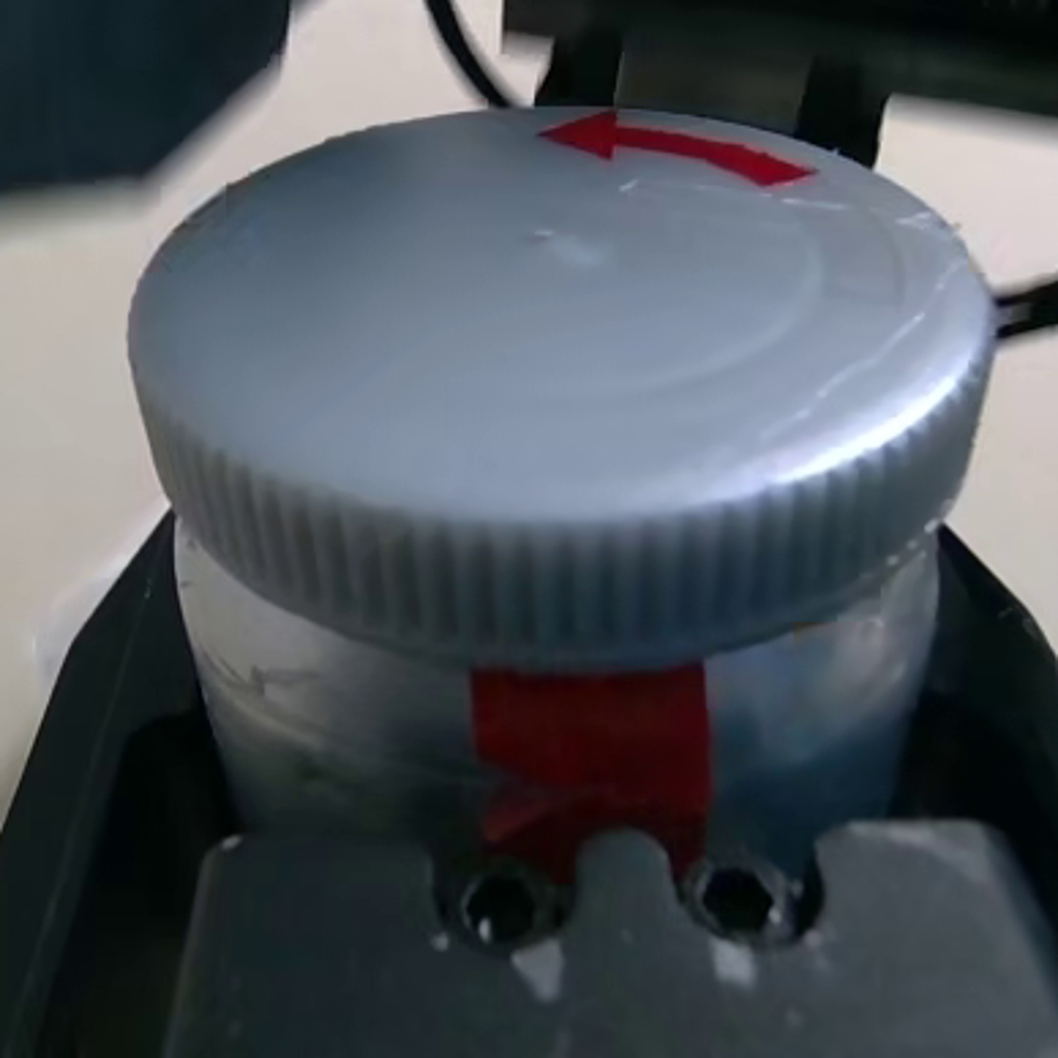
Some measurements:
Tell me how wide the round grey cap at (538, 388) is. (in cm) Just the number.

5.4

